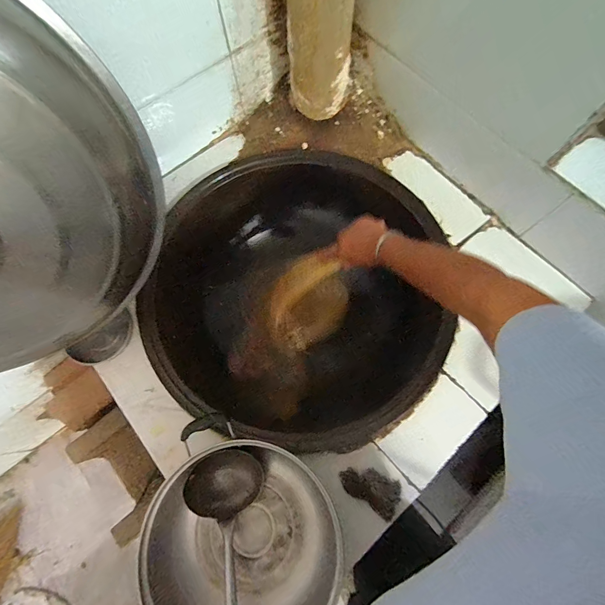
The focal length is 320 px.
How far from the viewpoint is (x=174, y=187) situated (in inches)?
26.79

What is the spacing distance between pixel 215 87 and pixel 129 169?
1.022 ft

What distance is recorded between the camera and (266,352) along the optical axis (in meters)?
0.687

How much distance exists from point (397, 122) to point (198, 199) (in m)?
0.447

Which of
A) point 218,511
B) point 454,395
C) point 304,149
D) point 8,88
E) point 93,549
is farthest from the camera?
point 93,549

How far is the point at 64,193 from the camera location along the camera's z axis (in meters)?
0.390

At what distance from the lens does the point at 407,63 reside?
588 mm

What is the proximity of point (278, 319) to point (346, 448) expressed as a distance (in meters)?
0.303

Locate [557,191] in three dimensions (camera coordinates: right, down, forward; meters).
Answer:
(0.405, -0.177, 0.516)

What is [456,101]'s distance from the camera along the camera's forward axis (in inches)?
21.91

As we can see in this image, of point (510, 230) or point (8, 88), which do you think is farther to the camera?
point (510, 230)

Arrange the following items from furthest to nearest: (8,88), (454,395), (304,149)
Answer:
(304,149), (454,395), (8,88)

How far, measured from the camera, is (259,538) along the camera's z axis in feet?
1.626

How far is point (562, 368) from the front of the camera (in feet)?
0.811

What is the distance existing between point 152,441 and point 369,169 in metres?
0.644

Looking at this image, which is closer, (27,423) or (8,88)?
(8,88)

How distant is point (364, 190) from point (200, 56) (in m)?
0.387

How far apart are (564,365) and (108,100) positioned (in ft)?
1.847

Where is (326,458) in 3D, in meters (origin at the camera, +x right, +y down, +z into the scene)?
(0.038, 0.248, 0.514)

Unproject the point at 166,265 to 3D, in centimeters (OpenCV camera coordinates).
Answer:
(-26.4, -7.1, 62.8)

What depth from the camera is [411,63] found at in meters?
0.582

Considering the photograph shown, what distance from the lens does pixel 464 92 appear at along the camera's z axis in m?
0.537

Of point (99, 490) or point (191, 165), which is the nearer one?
point (191, 165)
